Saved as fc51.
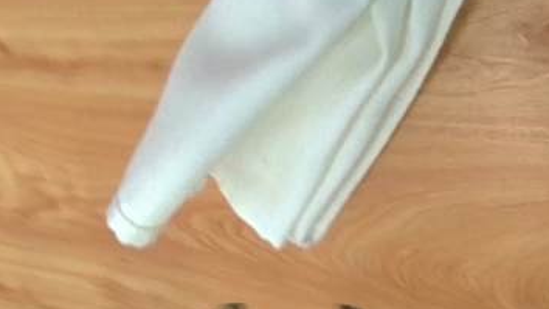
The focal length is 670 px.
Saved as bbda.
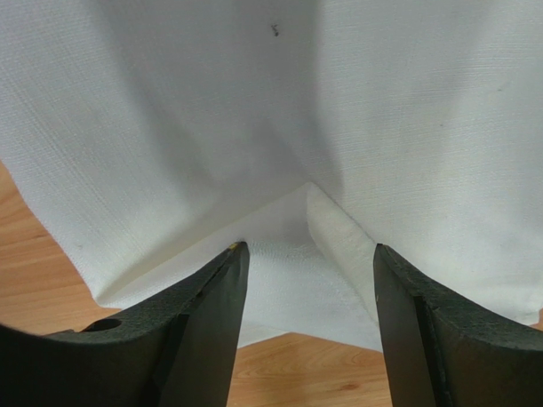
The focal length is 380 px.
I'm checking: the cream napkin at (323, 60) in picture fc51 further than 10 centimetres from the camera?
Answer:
yes
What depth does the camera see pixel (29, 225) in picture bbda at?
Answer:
18 centimetres
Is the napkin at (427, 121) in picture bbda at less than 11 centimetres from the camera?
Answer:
no
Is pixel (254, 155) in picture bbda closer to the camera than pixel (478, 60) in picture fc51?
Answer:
yes
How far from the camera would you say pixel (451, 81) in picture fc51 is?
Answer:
26 centimetres
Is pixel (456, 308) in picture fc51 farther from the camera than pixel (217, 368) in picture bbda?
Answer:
yes
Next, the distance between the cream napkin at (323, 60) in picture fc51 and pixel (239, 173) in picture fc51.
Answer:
7 centimetres
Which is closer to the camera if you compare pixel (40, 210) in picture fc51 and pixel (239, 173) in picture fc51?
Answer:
pixel (239, 173) in picture fc51
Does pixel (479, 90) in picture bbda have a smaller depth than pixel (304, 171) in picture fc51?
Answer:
yes
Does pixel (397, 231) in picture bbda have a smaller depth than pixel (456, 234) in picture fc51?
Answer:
yes
